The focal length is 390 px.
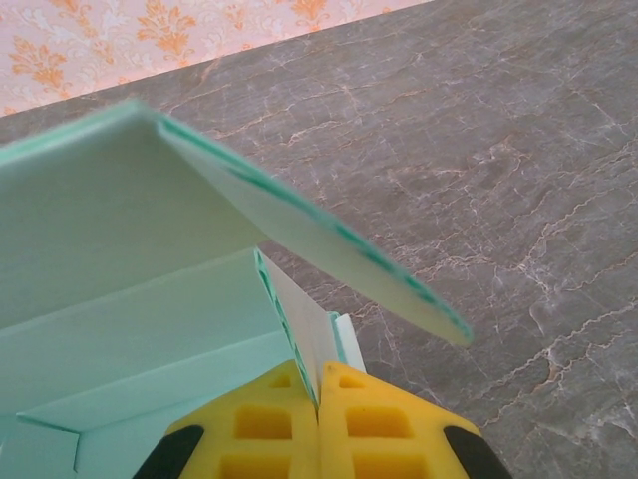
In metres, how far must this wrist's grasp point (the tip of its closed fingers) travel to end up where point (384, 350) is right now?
0.101

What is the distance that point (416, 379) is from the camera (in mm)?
177

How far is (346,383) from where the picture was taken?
82 mm

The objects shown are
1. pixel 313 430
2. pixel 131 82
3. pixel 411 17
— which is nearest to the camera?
pixel 313 430

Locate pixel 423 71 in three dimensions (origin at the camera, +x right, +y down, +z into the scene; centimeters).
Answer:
(8.0, -13.1, 30.9)

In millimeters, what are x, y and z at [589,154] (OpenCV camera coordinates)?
(157, -48, 228)

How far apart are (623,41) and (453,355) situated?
267mm

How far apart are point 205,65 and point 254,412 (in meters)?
0.397

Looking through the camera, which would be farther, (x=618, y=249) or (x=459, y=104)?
(x=459, y=104)

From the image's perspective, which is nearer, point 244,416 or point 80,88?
point 244,416

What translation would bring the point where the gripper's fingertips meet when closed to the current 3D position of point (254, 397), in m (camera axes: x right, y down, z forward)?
(-0.013, -0.005, -0.020)

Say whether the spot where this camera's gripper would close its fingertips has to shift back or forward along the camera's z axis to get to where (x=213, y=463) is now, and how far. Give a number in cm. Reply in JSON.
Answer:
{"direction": "back", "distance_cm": 3.8}

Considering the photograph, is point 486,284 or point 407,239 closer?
point 486,284

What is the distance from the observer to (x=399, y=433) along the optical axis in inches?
2.81

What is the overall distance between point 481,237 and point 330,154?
0.119 metres

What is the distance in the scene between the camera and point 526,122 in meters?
0.253

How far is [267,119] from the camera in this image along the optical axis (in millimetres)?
317

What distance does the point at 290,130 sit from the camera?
0.991 ft

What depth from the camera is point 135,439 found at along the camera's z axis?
185 mm

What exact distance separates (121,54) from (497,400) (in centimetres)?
44.5

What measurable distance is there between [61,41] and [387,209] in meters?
0.375

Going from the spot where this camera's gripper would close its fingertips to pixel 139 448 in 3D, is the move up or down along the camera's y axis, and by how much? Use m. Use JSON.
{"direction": "down", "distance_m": 0.065}

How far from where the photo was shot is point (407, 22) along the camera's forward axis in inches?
14.03

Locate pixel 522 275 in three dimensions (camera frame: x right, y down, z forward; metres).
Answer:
(0.100, 0.020, 0.194)

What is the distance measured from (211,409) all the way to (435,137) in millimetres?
238

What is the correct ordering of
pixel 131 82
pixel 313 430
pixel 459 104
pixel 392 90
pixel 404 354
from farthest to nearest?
pixel 131 82 → pixel 392 90 → pixel 459 104 → pixel 404 354 → pixel 313 430

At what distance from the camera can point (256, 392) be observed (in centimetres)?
7.6
